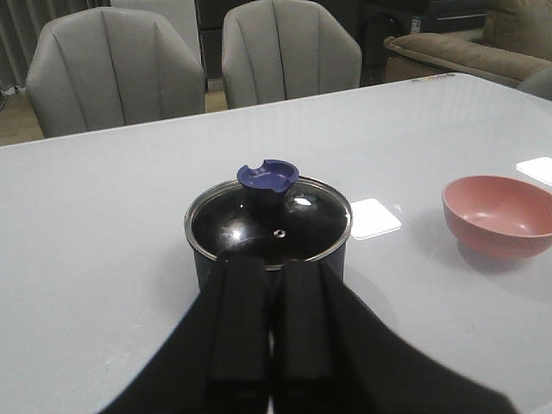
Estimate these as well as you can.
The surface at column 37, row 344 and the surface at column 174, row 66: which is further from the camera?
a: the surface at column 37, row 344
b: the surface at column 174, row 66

b

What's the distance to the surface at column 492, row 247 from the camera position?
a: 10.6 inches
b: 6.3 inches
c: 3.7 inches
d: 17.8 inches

d

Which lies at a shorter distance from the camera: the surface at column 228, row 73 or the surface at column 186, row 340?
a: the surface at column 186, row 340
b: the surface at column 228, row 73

a

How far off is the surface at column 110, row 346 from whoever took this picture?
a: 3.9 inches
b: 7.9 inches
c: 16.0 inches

c

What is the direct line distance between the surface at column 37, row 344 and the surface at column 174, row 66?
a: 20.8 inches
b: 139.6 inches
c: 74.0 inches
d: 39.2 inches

d

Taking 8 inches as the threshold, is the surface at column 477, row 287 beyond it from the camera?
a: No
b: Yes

b

